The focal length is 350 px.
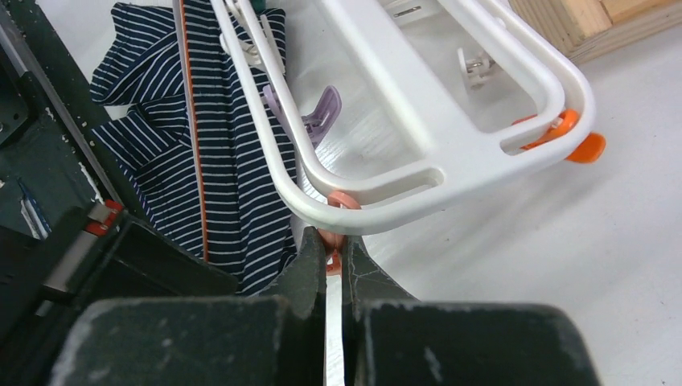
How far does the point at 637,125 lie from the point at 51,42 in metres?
0.496

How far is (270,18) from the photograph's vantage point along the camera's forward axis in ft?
0.896

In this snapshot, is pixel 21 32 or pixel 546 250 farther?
pixel 21 32

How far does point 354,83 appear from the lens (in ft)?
0.872

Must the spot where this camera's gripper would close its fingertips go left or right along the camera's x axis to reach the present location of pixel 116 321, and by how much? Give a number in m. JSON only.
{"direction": "left", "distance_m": 0.020}

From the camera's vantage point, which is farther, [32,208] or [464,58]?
[32,208]

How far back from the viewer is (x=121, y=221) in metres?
0.179

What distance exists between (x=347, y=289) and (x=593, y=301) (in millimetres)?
213

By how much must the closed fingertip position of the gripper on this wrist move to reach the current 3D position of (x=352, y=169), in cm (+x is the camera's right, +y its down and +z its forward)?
(1.2, -3.5, 11.0)

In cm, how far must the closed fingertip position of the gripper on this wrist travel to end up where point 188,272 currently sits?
11.2

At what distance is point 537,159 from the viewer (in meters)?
0.126

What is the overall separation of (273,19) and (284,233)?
0.552 ft

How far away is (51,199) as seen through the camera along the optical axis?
1.020 feet

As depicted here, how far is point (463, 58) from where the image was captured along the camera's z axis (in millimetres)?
244

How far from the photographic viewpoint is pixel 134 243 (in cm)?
18.7

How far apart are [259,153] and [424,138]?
0.520 feet

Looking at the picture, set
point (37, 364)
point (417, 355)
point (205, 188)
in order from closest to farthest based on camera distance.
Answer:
point (417, 355), point (37, 364), point (205, 188)

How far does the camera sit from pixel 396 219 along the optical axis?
11.8cm

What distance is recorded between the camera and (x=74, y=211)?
164 millimetres

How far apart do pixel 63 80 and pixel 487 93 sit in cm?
37.7

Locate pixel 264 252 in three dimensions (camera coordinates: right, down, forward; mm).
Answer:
(-55, 43, 256)

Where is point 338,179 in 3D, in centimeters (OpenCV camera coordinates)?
(0.0, -0.5, 13.0)

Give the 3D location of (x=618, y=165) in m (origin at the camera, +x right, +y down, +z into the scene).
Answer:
(0.180, -0.019, 0.222)

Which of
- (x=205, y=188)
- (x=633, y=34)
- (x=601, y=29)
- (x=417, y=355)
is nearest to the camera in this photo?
(x=417, y=355)

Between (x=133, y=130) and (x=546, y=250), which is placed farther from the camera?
(x=133, y=130)

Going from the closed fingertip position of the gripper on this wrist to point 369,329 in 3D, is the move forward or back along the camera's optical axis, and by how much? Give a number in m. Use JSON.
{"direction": "back", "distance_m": 0.116}

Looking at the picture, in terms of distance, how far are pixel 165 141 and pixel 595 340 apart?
0.345 m
